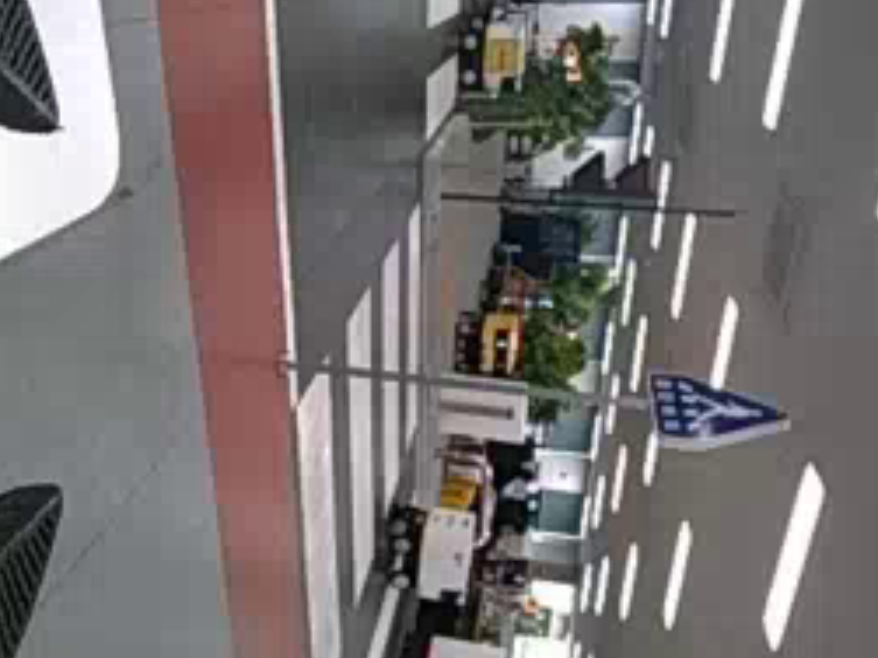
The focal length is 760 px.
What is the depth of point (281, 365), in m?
3.26
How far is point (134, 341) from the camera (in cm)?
206.8
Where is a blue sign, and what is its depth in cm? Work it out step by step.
Location: (704, 418)
Opposite edges: (655, 413), (785, 413)
Size in the image = 785 - 655 = 130 px
Actual size: about 48.2 cm
Distance from the camera = focal length * actual size / size in the image = 760 * 48.2 / 130 = 281.8 cm
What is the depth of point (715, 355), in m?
6.71
